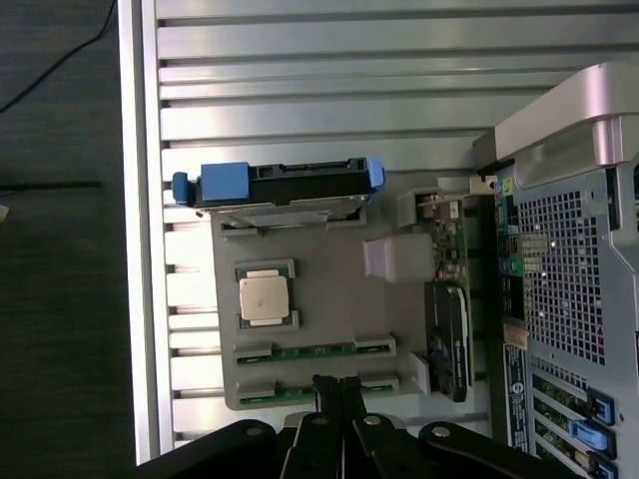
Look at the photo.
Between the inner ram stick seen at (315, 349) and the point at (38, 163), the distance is 1292 mm.
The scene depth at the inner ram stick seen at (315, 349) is 362 mm.
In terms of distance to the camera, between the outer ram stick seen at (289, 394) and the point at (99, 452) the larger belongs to the point at (99, 452).
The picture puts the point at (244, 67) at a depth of 384 mm.
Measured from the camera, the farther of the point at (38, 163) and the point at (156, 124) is the point at (38, 163).
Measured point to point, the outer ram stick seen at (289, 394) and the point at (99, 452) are 1180 mm apart.
